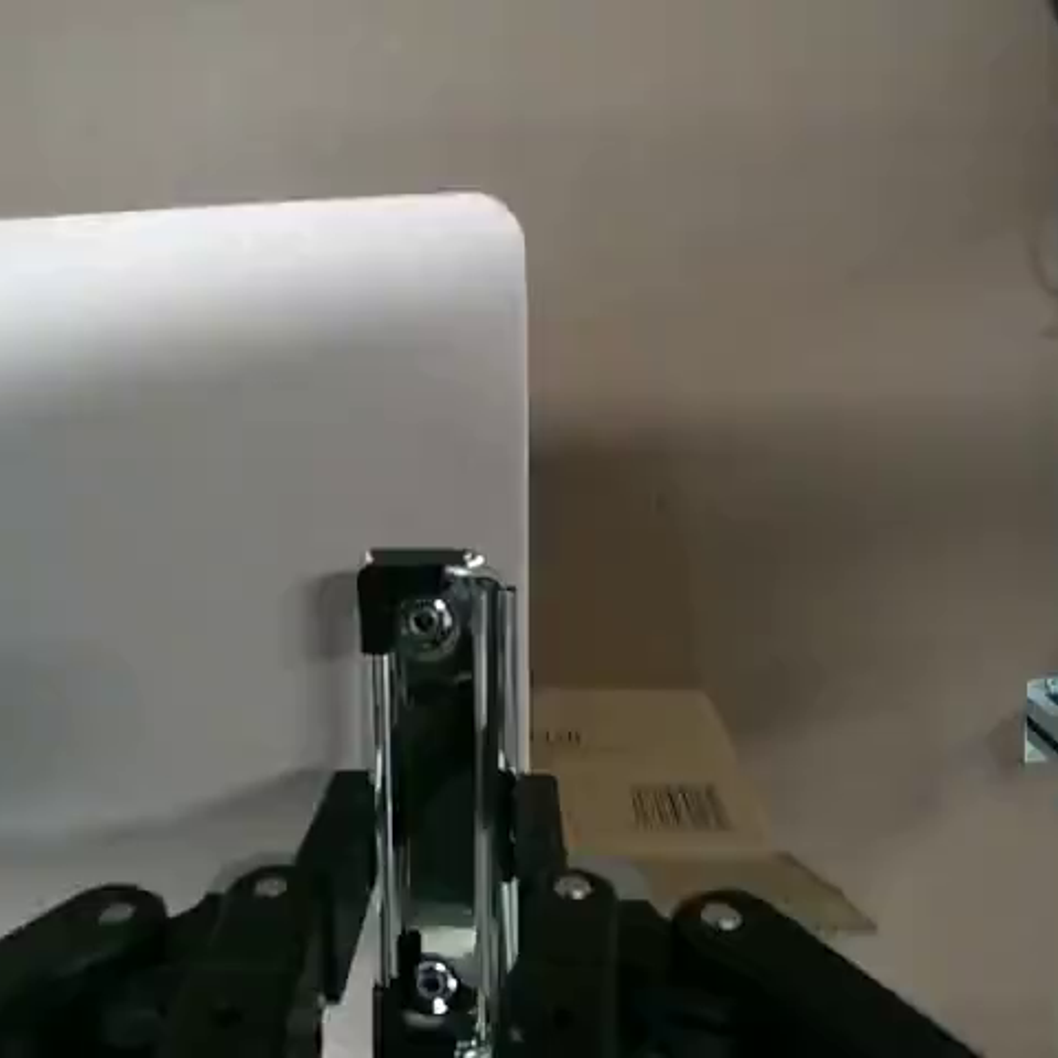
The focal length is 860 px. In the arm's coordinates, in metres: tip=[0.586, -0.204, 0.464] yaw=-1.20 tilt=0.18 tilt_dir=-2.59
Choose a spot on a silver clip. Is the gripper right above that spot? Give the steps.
Silver clip: pixel (428, 730)
Going straight down, the gripper lands at: (447, 818)
Gap right in the picture ~ -0.003 m
Gap up in the picture ~ 0.022 m
Picture right, in the arm's axes = (cos(yaw), sin(yaw)) = (cos(-1.20), sin(-1.20)) = (0.362, -0.932)
Picture up, in the arm's axes = (-sin(yaw), cos(yaw)) = (0.932, 0.362)
Move = gap right * picture right + gap up * picture up = -0.003 * (0.362, -0.932) + 0.022 * (0.932, 0.362) = (0.019, 0.011) m
Target = tip + move = (0.586, -0.204) + (0.019, 0.011) = (0.605, -0.193) m
Length of the move = sqrt(0.019**2 + 0.011**2) = 0.022 m
Lined up (within 0.02 m)? 0.022 >= 0.02, so no
